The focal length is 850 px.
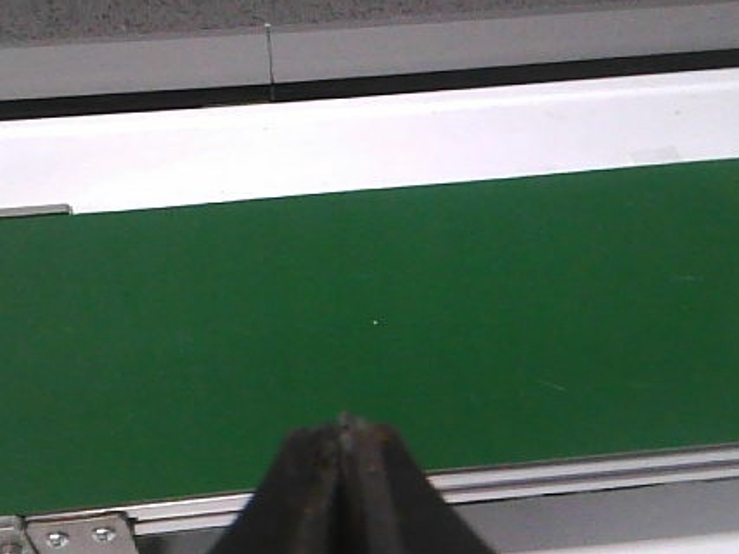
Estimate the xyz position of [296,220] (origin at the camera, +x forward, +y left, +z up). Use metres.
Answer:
(0.383, 0.033, 0.025)

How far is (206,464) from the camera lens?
0.978 ft

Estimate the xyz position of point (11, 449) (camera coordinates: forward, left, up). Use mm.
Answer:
(301, 129, -62)

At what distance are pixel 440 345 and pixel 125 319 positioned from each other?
0.422 feet

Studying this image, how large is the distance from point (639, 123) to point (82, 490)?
0.399 meters

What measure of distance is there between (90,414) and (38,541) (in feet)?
0.155

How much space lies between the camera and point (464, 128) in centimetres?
53.4

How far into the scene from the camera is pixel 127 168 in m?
0.506

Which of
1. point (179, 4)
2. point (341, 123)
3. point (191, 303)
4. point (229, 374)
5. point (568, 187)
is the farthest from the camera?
point (341, 123)

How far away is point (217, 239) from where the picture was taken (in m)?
0.375

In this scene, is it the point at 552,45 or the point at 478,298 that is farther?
the point at 552,45

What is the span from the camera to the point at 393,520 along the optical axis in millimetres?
88

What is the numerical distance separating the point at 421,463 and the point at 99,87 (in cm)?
35.4

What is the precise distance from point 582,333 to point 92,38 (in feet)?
1.105

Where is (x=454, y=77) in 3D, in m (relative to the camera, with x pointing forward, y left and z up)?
(0.563, -0.055, 0.131)

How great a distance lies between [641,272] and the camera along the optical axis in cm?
36.4

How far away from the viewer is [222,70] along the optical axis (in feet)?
1.757

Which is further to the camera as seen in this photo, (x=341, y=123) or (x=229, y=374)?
(x=341, y=123)

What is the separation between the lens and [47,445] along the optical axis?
302mm

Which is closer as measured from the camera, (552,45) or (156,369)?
(156,369)

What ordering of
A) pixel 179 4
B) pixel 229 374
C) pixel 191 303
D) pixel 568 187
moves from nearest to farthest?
pixel 229 374, pixel 191 303, pixel 568 187, pixel 179 4

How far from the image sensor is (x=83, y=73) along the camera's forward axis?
52.4cm

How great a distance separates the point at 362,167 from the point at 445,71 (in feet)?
0.329
